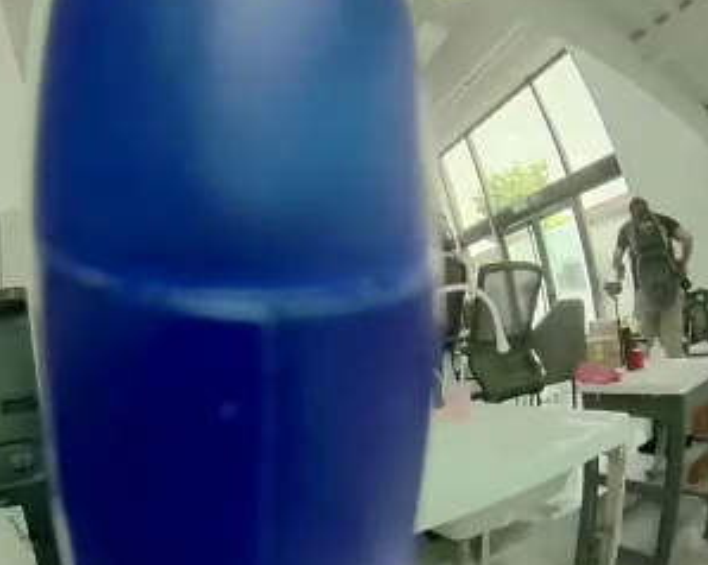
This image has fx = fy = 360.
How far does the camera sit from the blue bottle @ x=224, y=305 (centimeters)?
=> 4.0 cm
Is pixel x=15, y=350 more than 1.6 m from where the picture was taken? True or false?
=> false
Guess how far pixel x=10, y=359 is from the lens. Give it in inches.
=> 25.9 in
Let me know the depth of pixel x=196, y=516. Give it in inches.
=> 1.4 in
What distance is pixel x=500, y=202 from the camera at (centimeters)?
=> 627.8 cm
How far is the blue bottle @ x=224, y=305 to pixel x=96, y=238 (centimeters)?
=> 1.9 cm
